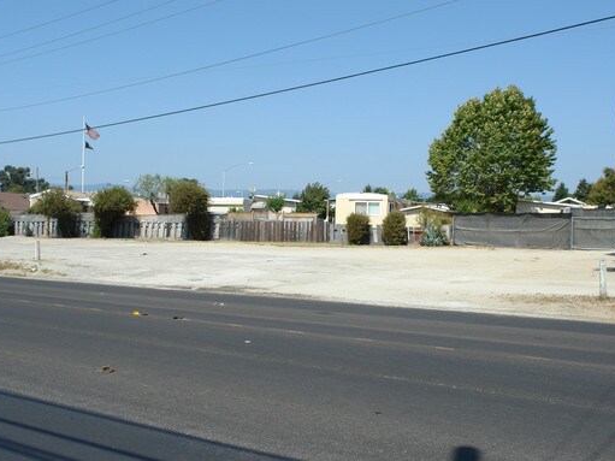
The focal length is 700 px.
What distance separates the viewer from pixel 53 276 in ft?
92.3

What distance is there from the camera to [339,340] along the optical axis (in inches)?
458

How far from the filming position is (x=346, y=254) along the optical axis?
37.1 metres

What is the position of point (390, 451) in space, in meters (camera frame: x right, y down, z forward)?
(0.70, 1.86, 5.86)

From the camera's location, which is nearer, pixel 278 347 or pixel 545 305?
pixel 278 347

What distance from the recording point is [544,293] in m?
20.1

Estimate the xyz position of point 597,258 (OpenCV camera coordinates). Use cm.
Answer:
(1407, 134, 3394)

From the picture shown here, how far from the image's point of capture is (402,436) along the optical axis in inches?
247

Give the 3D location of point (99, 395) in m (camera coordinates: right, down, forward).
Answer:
(-2.28, 1.80, 7.58)

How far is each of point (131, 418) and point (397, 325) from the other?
7.96 m

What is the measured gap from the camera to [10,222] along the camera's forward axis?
194 ft

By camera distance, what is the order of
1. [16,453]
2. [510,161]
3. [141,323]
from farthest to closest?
[510,161]
[141,323]
[16,453]

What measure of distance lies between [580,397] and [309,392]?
301 centimetres

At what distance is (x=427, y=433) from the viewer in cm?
635

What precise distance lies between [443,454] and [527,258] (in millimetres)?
30379

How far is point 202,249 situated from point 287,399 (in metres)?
34.6

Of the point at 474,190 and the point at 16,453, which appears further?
the point at 474,190

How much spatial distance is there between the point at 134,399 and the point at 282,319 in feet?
23.6

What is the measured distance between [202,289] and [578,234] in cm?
2603

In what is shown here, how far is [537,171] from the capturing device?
5502cm

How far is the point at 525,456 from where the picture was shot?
5758 mm

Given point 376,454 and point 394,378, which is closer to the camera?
point 376,454

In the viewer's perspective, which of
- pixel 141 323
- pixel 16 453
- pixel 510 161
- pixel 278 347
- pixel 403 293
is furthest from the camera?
pixel 510 161
